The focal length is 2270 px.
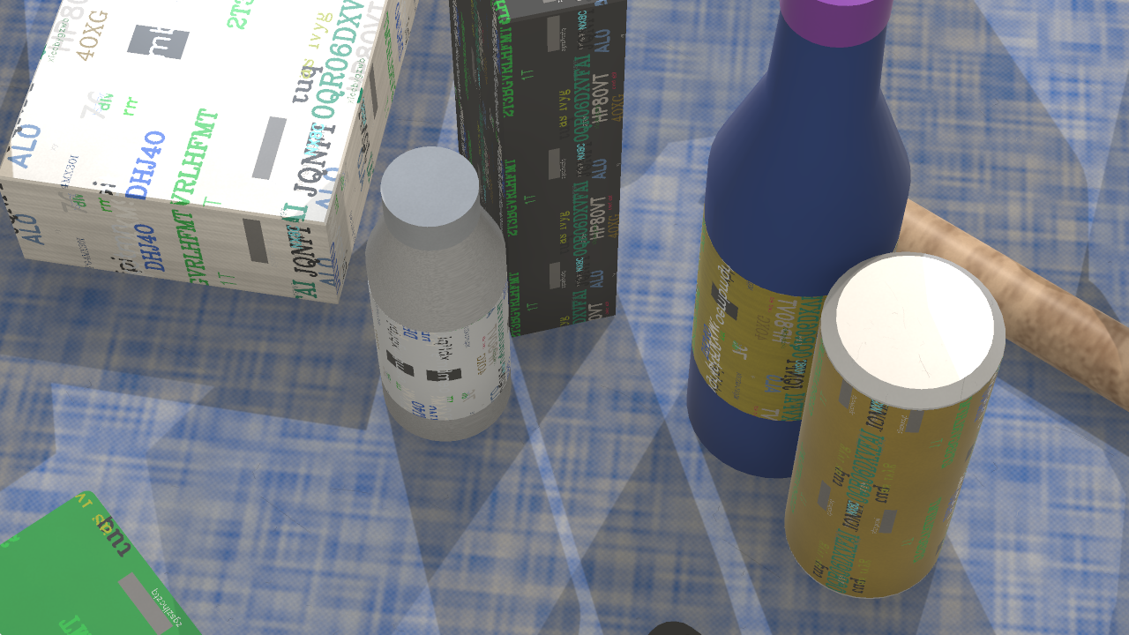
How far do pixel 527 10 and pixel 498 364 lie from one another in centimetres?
14.5

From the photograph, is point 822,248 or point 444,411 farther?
point 444,411

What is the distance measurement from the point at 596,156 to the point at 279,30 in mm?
152

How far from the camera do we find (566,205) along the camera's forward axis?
0.74m

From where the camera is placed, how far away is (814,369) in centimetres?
66.7

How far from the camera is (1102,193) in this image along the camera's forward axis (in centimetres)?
83.5

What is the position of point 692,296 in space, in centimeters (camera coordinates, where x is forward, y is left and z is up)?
(81.1, -4.6, 0.7)

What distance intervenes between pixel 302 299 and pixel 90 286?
3.02 inches

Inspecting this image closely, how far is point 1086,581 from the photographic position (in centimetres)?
75.1

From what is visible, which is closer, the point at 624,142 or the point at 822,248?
the point at 822,248

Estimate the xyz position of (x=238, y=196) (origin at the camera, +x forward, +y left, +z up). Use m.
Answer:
(0.771, 0.111, 0.041)

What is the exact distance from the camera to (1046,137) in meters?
0.85

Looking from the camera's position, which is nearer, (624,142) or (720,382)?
(720,382)

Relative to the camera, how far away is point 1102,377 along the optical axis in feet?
2.53

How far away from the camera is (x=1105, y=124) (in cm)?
85.1

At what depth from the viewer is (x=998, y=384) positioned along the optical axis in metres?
0.79

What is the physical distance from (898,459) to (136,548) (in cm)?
26.2

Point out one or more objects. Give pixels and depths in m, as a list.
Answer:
- bottle (439, 298): 0.705 m
